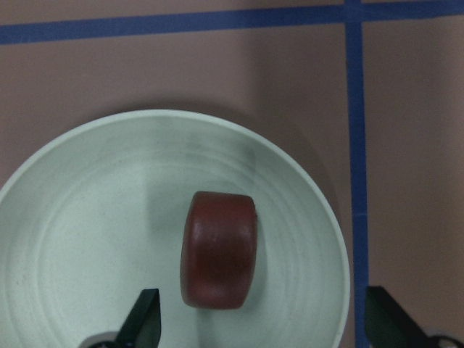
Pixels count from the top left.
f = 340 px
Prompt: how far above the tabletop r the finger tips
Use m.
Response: 0.046

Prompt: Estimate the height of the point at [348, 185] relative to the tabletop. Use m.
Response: 0.000

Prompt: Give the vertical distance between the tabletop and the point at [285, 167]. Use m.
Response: 0.022

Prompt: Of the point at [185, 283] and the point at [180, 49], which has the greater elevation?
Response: point at [185, 283]

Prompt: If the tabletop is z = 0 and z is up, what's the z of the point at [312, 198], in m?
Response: 0.022

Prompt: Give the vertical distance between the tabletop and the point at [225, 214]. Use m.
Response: 0.036

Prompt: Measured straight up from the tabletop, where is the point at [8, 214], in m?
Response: 0.021

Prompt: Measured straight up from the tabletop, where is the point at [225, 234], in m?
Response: 0.040

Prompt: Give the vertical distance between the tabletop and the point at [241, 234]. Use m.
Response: 0.040

